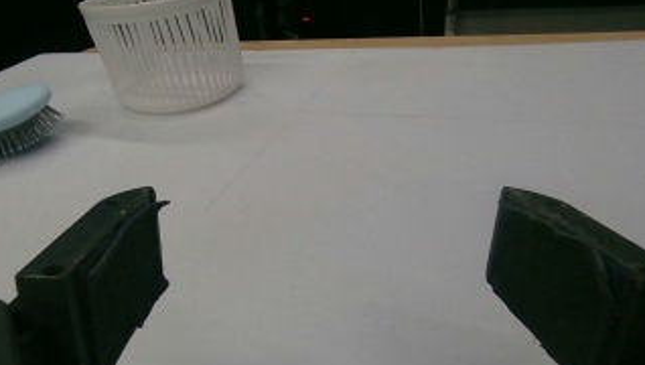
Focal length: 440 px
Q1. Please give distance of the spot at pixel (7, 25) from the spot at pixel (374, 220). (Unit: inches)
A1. 56.2 inches

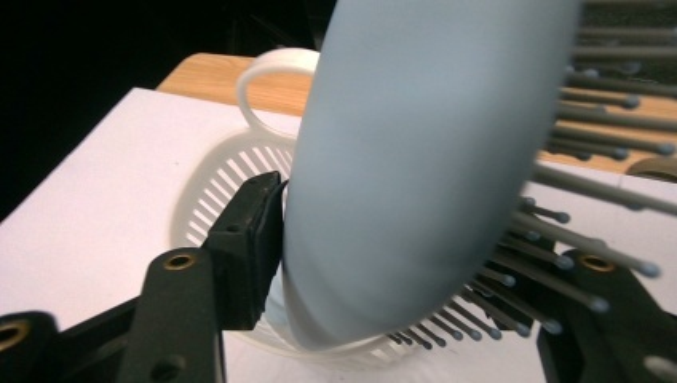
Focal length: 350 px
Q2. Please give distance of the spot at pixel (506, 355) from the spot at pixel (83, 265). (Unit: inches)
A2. 13.0 inches

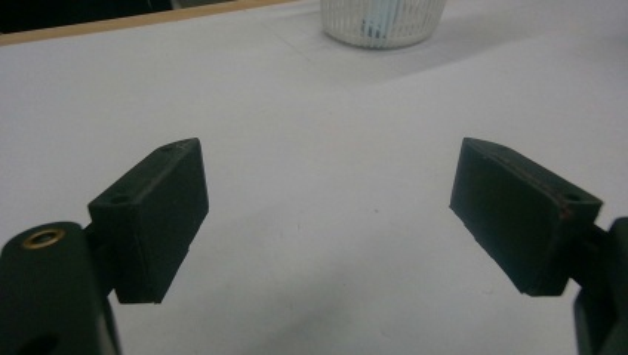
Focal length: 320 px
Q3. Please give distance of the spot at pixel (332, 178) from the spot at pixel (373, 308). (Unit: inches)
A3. 3.1 inches

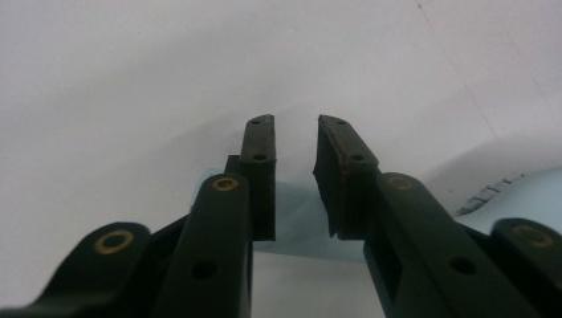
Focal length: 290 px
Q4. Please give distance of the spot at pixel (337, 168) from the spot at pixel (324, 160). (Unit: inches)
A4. 0.7 inches

